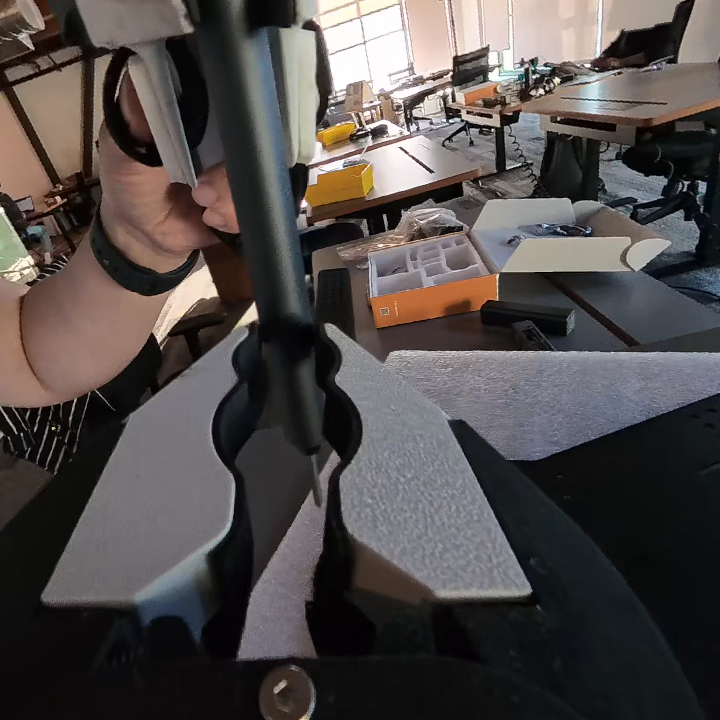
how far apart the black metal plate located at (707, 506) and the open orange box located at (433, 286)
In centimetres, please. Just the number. 93.3
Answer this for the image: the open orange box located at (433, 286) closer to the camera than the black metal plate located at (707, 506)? no
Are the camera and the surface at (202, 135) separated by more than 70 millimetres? yes
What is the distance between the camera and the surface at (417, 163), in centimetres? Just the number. 246.2
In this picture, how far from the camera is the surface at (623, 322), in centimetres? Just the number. 101.3
